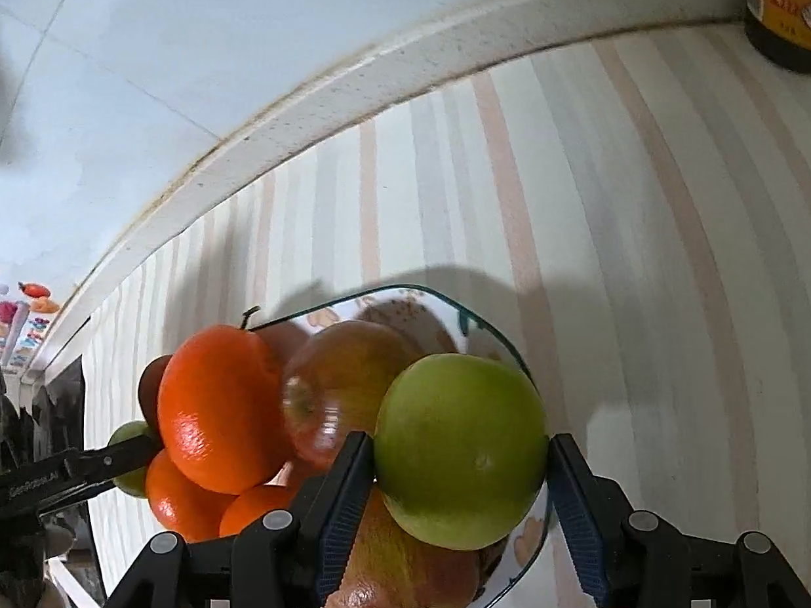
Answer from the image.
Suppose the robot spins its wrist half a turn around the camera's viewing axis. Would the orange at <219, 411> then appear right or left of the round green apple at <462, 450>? right
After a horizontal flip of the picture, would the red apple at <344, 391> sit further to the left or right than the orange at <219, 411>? left
